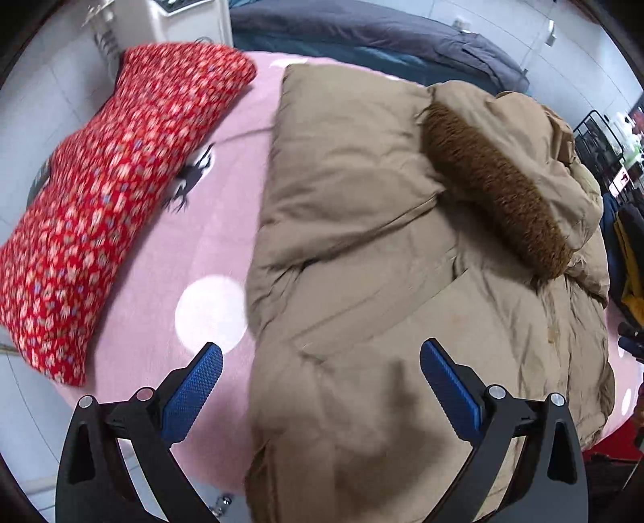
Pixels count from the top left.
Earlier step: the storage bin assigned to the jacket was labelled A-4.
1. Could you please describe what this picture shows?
A two-fingered gripper is over a bed with a pink polka-dot cover, on which lie a khaki puffer jacket with a brown furry trim and a red floral pillow-like item.
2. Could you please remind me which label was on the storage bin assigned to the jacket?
The storage bin was labelled A-4.
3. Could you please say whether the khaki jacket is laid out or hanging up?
Laid out on the bed
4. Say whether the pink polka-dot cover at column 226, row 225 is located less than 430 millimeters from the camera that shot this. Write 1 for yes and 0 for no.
1
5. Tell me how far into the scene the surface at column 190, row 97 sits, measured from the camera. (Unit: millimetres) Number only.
207
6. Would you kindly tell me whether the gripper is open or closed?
The gripper is open.
